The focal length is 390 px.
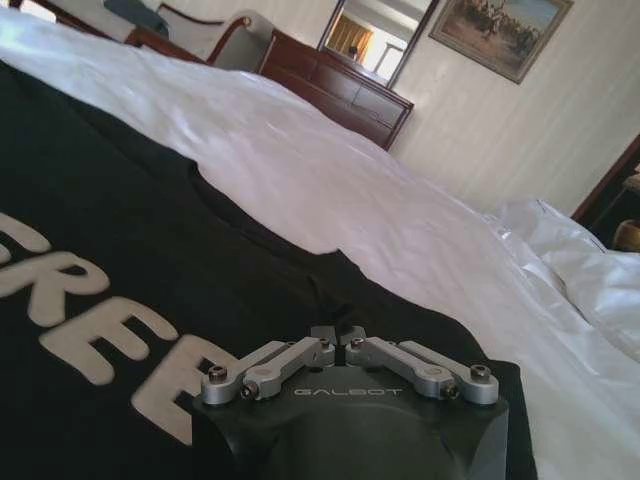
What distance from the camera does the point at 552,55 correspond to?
288.7cm

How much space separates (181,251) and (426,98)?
10.768 ft

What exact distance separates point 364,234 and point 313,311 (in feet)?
0.649

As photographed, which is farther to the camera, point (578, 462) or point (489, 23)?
point (489, 23)

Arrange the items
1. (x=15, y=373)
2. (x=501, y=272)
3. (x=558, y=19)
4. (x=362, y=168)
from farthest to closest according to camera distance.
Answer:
(x=558, y=19)
(x=362, y=168)
(x=501, y=272)
(x=15, y=373)

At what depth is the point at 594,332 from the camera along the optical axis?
57.9 centimetres

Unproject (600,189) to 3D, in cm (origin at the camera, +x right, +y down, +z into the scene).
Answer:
(217.4, -41.7, 298.0)

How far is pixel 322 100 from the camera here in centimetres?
289.9

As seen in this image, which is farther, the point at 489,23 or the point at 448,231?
the point at 489,23

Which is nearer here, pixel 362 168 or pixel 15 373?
pixel 15 373

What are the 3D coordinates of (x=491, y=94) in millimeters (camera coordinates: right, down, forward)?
(1368, -1168, 3046)

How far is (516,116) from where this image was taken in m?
3.050

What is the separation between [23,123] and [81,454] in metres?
0.258

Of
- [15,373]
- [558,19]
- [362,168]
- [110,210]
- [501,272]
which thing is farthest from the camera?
[558,19]

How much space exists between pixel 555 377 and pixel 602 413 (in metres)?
0.043

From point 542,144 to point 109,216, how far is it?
3485mm

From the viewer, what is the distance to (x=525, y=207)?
132.3 centimetres

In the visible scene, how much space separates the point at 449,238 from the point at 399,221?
0.093 metres

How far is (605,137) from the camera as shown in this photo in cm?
295.1

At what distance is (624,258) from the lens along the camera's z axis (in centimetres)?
76.2

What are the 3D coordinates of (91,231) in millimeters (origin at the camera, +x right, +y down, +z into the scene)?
(-131, -7, 227)

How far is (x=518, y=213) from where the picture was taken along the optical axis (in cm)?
131.2

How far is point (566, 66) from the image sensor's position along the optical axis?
9.473 ft
